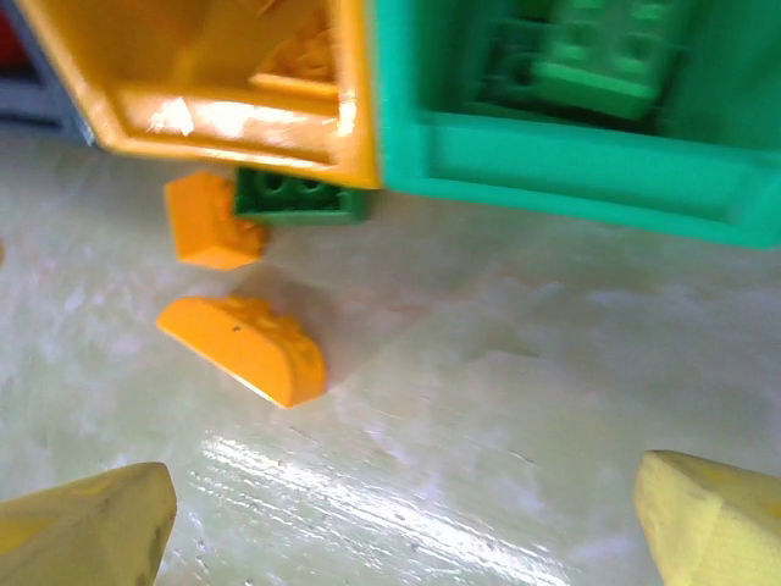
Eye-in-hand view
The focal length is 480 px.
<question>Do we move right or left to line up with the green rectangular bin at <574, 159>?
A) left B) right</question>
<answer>B</answer>
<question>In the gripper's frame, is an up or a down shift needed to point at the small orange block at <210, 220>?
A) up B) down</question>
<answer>A</answer>
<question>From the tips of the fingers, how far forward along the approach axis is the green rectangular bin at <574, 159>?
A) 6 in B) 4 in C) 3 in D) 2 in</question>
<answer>C</answer>
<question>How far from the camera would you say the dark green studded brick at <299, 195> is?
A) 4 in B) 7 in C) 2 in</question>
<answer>B</answer>
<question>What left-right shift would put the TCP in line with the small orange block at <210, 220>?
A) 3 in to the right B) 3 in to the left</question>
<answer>B</answer>
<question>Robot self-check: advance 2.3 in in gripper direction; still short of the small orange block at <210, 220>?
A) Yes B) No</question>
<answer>A</answer>
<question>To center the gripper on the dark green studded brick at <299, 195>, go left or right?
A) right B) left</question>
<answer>B</answer>
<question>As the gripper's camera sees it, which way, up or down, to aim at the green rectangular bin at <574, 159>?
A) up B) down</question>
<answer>A</answer>
